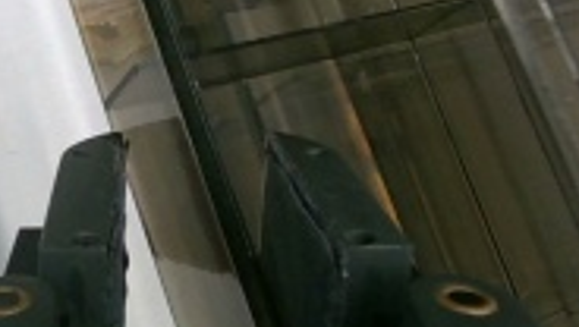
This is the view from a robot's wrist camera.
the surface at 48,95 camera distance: 17.4cm.
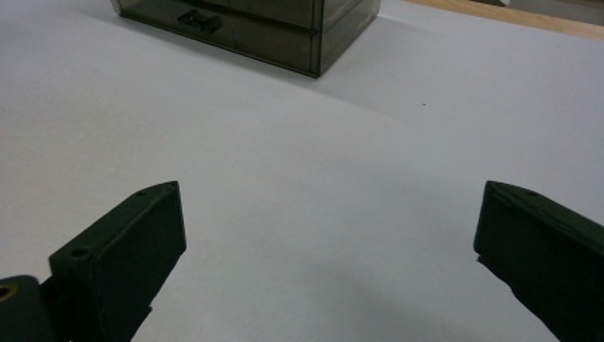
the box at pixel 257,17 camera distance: 23.2cm.
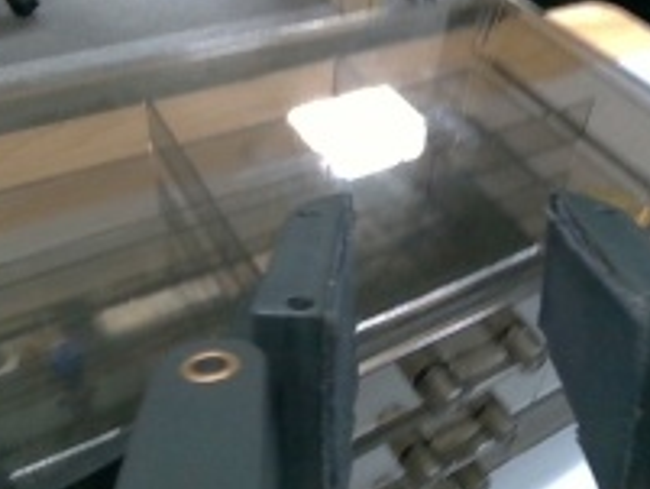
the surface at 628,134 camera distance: 23.0cm.
